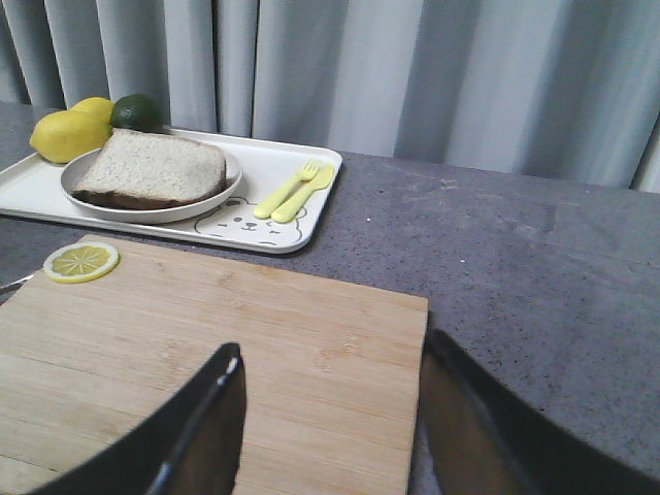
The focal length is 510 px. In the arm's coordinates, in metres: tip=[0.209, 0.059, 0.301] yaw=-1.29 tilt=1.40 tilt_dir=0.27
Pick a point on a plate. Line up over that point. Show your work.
Plate: pixel (147, 217)
Where the gripper would land: below the picture
Error right in the picture ≈ -0.179 m
Error up in the picture ≈ 0.362 m
Picture right, in the arm's axes = (cos(yaw), sin(yaw)) = (cos(-1.29), sin(-1.29)) = (0.277, -0.961)
Picture up, in the arm's axes = (-sin(yaw), cos(yaw)) = (0.961, 0.277)
Move = error right × picture right + error up × picture up = -0.179 × (0.277, -0.961) + 0.362 × (0.961, 0.277) = (0.298, 0.272) m
New position = tip + move = (0.209, 0.059) + (0.298, 0.272) = (0.507, 0.331) m
Distance to move = √(0.298² + 0.272²) = 0.403 m
Lined up to begin with (within 0.02 m)? 0.403 ≥ 0.02, so no
